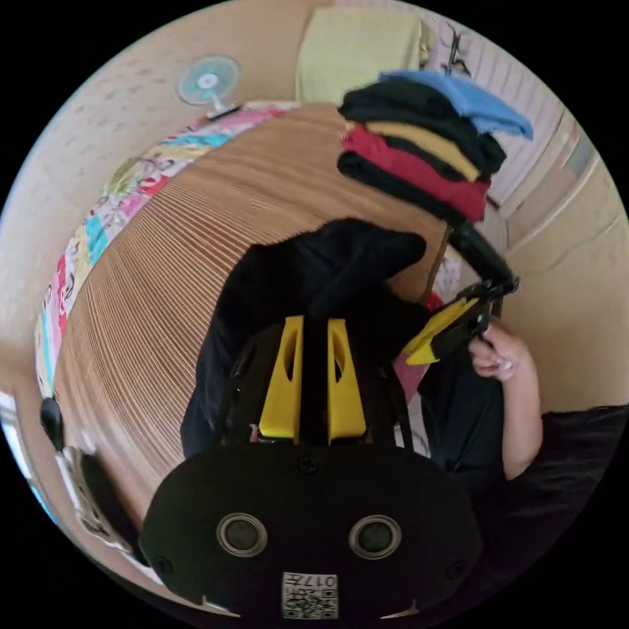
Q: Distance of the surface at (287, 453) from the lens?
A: approximately 49 millimeters
